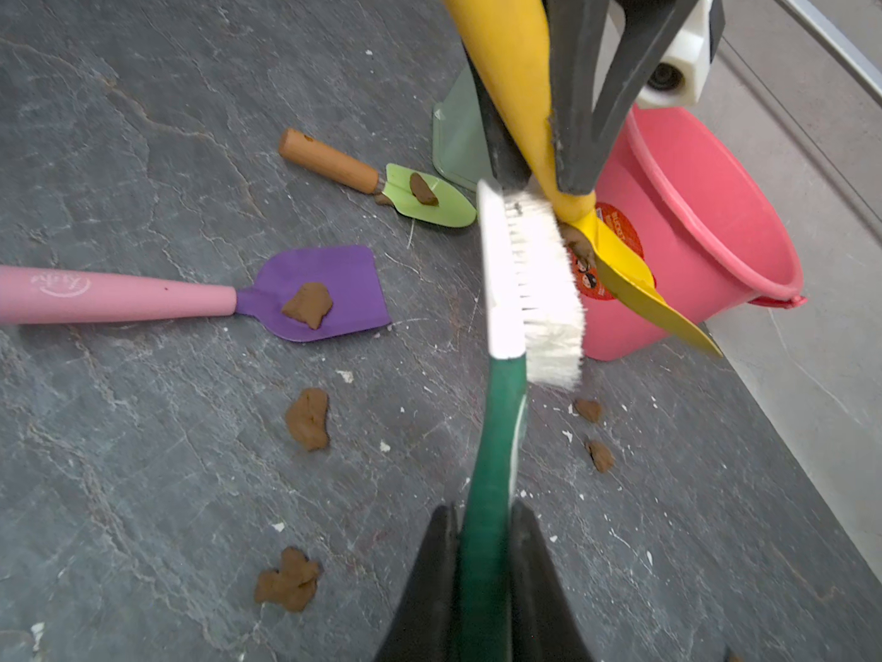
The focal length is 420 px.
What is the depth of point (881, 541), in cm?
54.8
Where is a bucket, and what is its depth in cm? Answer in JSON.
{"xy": [720, 218], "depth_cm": 43.7}
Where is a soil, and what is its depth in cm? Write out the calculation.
Location: (287, 587)
Opposite edges: (262, 571), (316, 585)
Size in the image = √((316 - 262)² + (585 - 571)²) = 56 px
Real size ≈ 2.8 cm
Distance from the camera = focal length · real size / size in the image = 420 · 2.8 / 56 = 21.0 cm
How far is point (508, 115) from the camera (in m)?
0.13
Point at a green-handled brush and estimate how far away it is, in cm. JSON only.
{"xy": [535, 310], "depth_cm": 11.6}
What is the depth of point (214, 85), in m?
0.35
